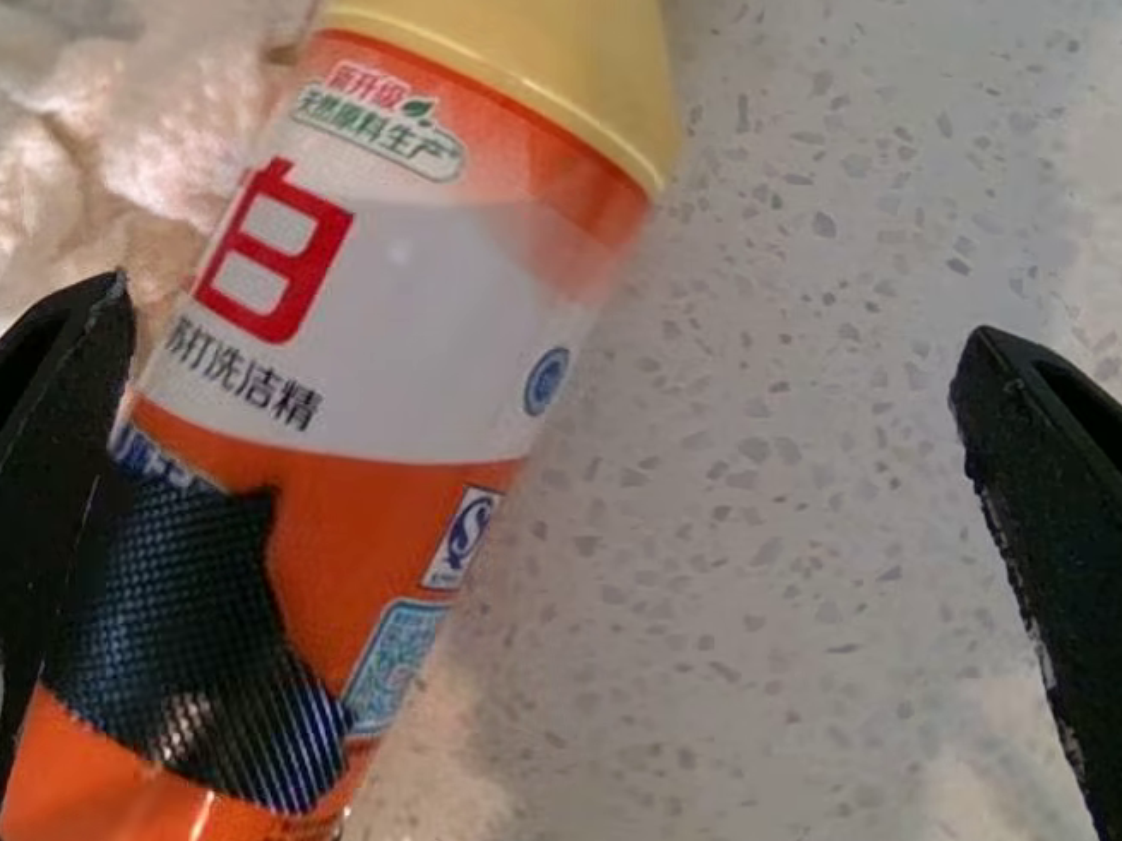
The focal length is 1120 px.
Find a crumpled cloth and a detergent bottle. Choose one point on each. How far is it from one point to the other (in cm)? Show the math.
Crumpled cloth: at (76, 124), depth: about 19.2 cm
Detergent bottle: at (384, 348), depth: about 13.8 cm
Offset across the image: about 6.9 cm
Depth offset = 19.2 - 13.8 = 5.4 cm
Total distance = sqrt(offset across the image^2 + depth offset^2) = sqrt(6.9^2 + 5.4^2) = 8.8 cm
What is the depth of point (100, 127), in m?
0.191
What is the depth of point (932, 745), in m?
0.188
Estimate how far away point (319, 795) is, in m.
0.140
